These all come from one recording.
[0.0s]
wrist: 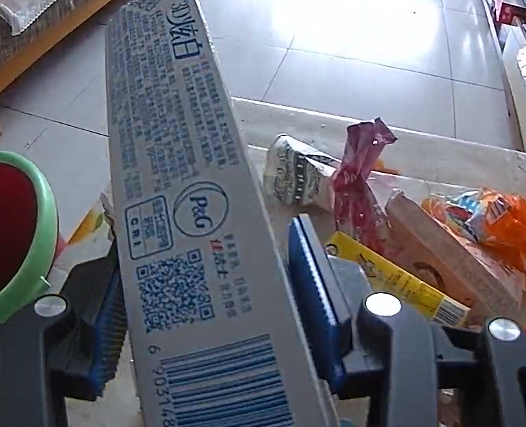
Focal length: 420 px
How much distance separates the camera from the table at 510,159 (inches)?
about 18.3 inches
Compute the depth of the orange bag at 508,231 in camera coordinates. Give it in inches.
about 13.3 inches
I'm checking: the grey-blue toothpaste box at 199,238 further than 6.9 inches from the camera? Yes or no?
no
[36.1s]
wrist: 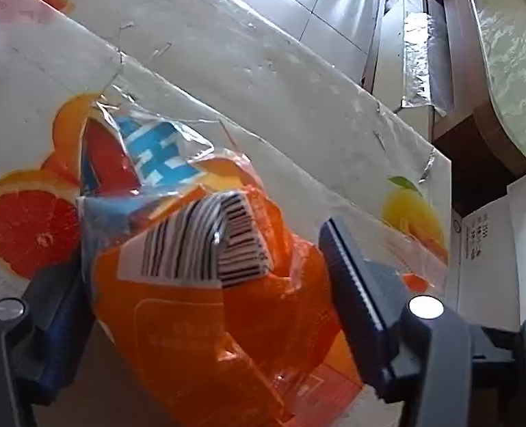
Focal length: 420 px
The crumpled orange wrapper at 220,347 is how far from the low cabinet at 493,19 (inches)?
about 32.8 inches
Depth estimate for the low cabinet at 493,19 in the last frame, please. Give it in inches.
about 26.1 inches
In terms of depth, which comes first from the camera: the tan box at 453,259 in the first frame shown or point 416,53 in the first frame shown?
the tan box at 453,259 in the first frame shown
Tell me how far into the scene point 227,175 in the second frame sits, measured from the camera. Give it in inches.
about 4.1 inches
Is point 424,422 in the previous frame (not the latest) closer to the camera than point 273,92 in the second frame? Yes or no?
yes
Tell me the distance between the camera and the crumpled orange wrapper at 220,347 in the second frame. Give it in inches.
about 3.2 inches
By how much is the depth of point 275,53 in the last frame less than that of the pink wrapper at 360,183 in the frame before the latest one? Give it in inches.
7.2 inches
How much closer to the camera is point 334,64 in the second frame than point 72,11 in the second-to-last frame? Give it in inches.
8.6 inches
